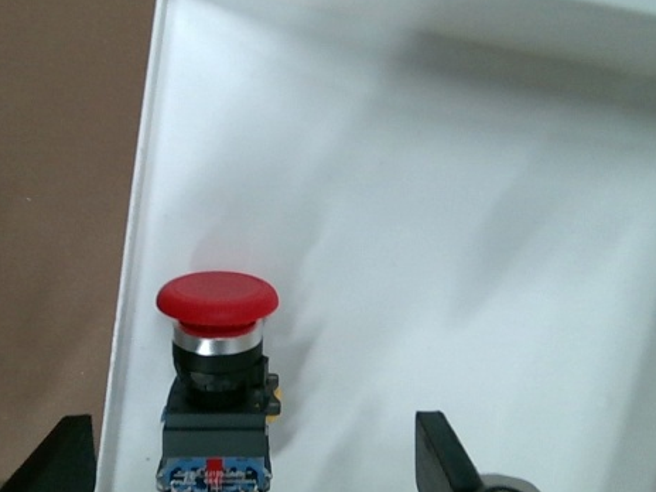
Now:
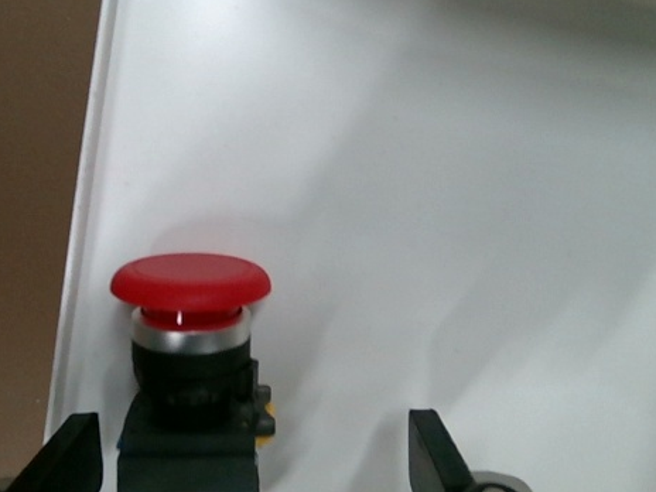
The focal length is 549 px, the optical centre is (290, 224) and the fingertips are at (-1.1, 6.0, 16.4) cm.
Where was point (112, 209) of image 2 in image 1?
[155, 236]
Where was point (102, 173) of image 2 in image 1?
[147, 210]
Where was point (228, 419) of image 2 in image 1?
[244, 401]
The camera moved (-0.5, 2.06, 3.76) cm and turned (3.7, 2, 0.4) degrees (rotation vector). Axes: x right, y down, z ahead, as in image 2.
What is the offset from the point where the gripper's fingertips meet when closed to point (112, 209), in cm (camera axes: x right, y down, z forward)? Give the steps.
Match in image 1: (155, 236)
Lens distortion: small
Corrected for the turn = (155, 236) rotated by (-3.7, -2, -0.4) degrees = (134, 273)
Shift in y = 273 - 209 = 64 px
Pixels from centre = 273 - 224 = 49 px
Depth = (focal length · move down - pixels from centre · move ahead) / shift = (549 · 2.06 - 49 · 3.76) / 64 = (1130.94 - 184.24) / 64 = 946.7 / 64 = 14.8 cm
Right of the camera = (x - centre x) · depth / focal length = (112 - 290) · 14.8 / 549 = -4.8 cm
Down from the camera = (y - centre y) · depth / focal length = (209 - 224) · 14.8 / 549 = -0.4 cm
From the fingertips = (right, down, depth) - fingertips = (-4.8, -0.4, 14.8) - (-1.1, 6.0, 16.4) = (-3.7, -6.4, -1.6) cm
Would the fingertips close on that exact spot? no
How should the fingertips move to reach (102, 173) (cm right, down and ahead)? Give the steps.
Match in image 1: (147, 210)
Lens distortion: small
Corrected for the turn = (147, 210) rotated by (-3.7, -2, -0.4) degrees = (126, 247)
Shift in y = 247 - 173 = 74 px
Pixels from centre = 247 - 224 = 23 px
Depth = (focal length · move down - pixels from centre · move ahead) / shift = (549 · 2.06 - 23 · 3.76) / 74 = (1130.94 - 86.48) / 74 = 1044.46 / 74 = 14.1 cm
Right of the camera = (x - centre x) · depth / focal length = (102 - 290) · 14.1 / 549 = -4.8 cm
Down from the camera = (y - centre y) · depth / focal length = (173 - 224) · 14.1 / 549 = -1.3 cm
From the fingertips = (right, down, depth) - fingertips = (-4.8, -1.3, 14.1) - (-1.1, 6.0, 16.4) = (-3.7, -7.3, -2.3) cm
Would the fingertips close on that exact spot? no
